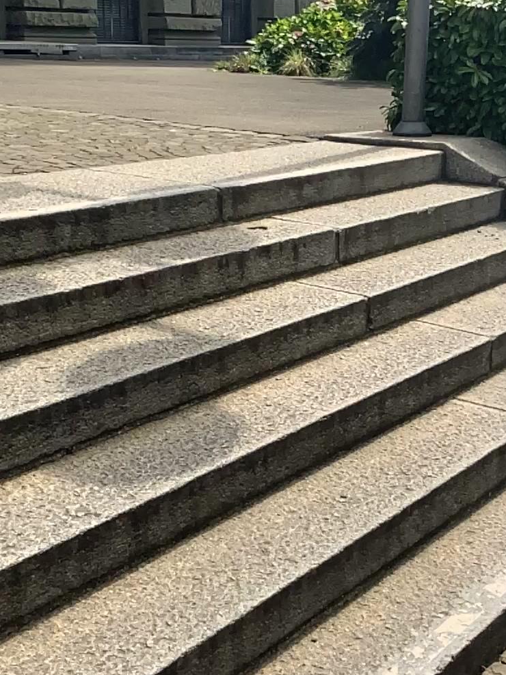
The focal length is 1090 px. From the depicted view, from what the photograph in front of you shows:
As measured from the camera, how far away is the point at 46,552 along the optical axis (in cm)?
221

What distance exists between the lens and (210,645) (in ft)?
6.97

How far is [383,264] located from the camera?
13.1 feet

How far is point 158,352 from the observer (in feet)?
9.75

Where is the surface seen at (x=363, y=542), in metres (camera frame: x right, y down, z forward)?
(0.26, 0.48, 2.56)

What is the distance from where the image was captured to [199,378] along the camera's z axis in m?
3.07

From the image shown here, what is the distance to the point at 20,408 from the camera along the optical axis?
8.40ft

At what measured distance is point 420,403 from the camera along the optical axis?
3286mm

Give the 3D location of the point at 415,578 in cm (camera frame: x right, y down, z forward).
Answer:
(40, 59, 265)

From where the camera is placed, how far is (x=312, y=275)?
12.3 ft

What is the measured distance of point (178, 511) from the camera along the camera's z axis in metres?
2.49
